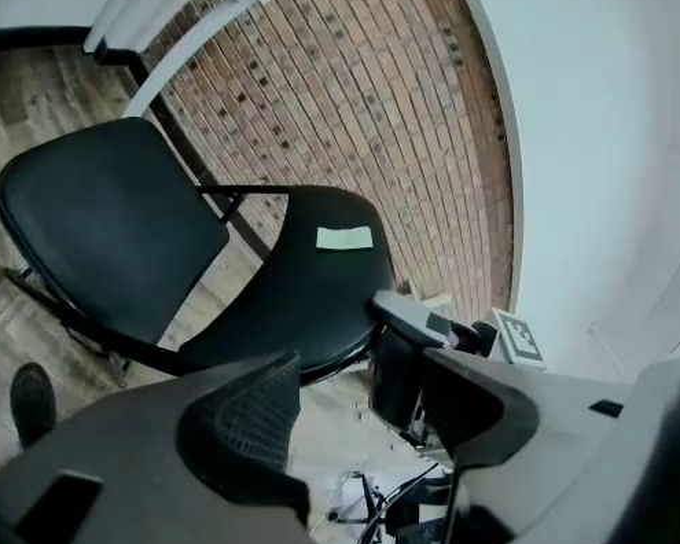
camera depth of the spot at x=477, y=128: 64.4 centimeters
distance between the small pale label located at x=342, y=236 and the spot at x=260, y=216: 85.0 centimeters
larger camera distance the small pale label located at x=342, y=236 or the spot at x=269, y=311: The small pale label located at x=342, y=236
